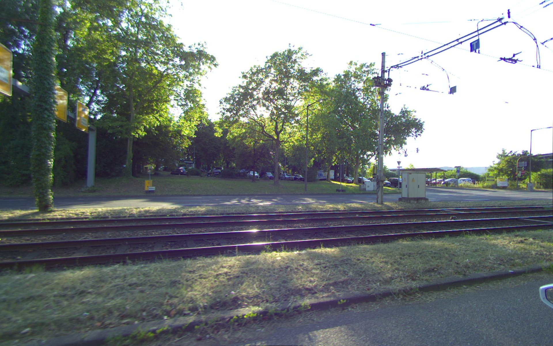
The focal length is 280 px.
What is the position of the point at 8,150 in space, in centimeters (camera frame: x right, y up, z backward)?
(-2505, 222, -2631)

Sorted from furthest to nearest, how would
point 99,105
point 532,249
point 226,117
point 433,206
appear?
1. point 99,105
2. point 226,117
3. point 433,206
4. point 532,249

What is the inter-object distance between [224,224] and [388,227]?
205 inches

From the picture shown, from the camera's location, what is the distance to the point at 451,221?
398 inches

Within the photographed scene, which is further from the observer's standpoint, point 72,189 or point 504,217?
point 72,189

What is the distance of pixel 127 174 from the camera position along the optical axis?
29.6m

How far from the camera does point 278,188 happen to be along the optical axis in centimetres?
3265

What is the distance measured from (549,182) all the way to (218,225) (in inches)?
2807

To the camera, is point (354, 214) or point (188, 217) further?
point (354, 214)

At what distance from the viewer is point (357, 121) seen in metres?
46.4

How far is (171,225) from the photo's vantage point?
27.8 feet

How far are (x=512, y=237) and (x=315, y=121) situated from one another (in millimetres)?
28665

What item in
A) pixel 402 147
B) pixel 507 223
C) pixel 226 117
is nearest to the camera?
pixel 507 223

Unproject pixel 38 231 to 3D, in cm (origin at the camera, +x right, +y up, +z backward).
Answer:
(-622, -139, -736)

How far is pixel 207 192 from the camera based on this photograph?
90.7ft

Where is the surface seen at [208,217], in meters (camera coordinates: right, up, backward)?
(-2.56, -1.49, -10.30)

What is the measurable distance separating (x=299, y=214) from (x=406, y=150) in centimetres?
3802

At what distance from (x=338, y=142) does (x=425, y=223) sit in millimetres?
27438

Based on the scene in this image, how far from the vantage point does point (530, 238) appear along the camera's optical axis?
6.42 meters

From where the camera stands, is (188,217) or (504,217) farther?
(504,217)

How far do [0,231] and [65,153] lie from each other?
22920mm

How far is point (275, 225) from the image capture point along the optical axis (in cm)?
879

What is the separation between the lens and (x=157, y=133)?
34979 mm
